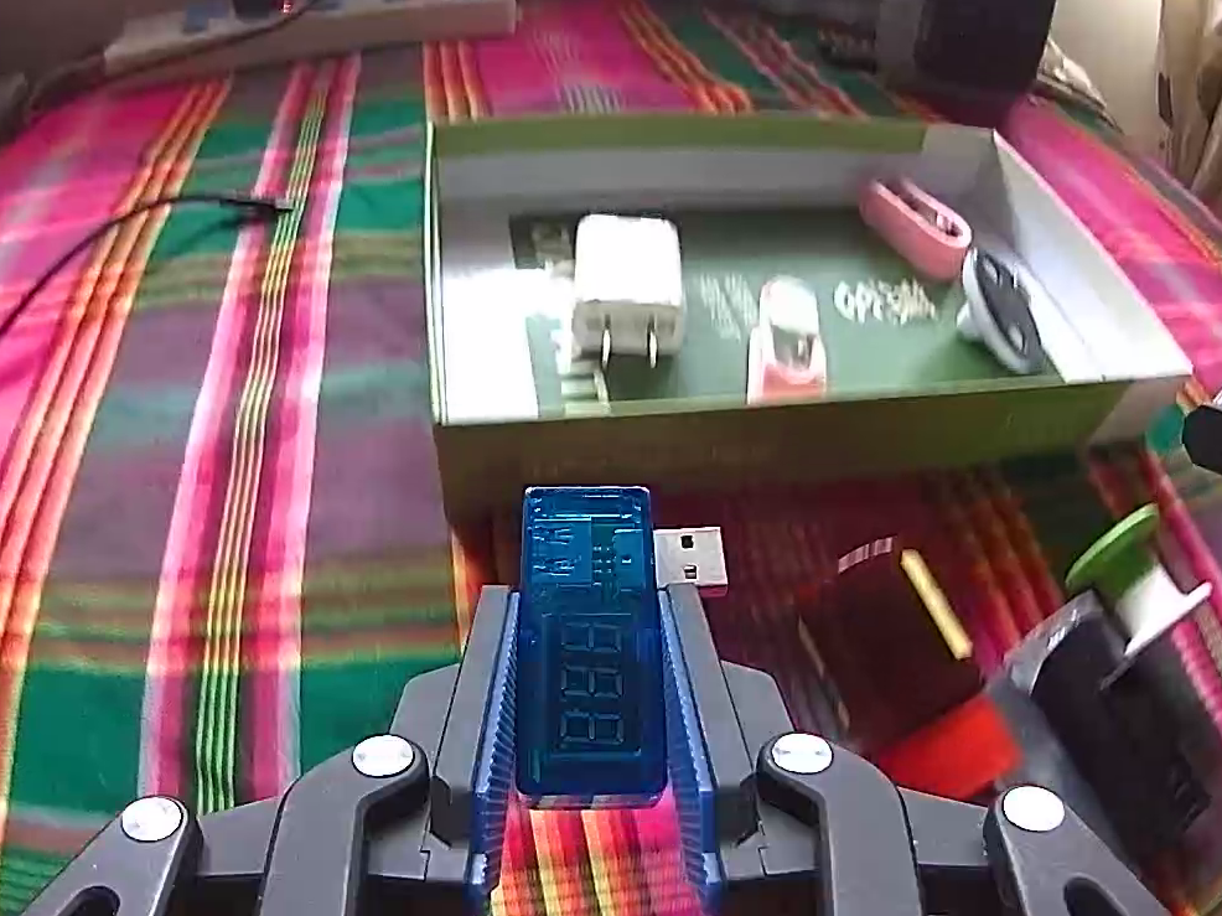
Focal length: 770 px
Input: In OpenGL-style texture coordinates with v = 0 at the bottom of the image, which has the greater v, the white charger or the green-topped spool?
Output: The white charger
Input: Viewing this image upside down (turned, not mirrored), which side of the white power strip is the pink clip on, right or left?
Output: Left
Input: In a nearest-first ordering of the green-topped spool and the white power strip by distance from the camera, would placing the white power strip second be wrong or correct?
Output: Correct
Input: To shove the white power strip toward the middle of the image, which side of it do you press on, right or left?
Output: Left
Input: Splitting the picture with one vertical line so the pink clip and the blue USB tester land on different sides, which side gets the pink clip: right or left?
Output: Right
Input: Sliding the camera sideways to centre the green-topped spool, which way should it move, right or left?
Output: Right
